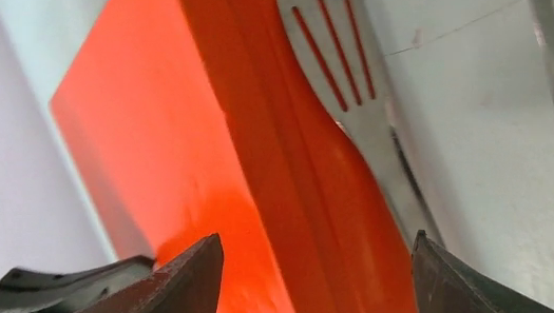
How far off is the point at (154,101) from whoever took this picture?
21.2 cm
Which is the far one, the point at (205,223) or the point at (345,69)?
the point at (205,223)
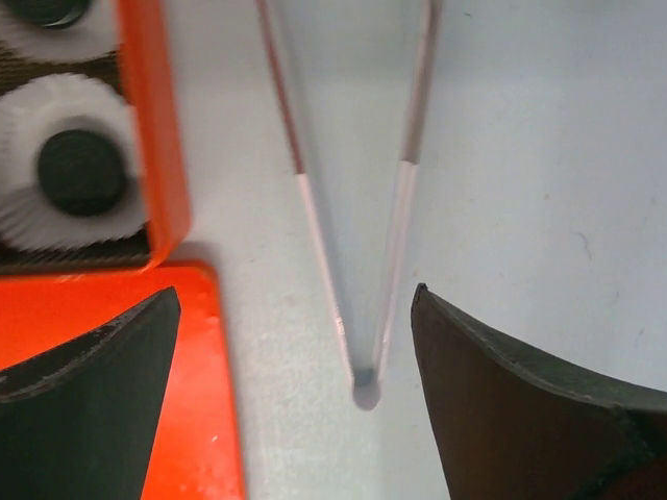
How far off is the point at (477,139) from whoever took this picture?
25.3 cm
Which is the far one, the point at (470,416) or the point at (72,228)?
the point at (72,228)
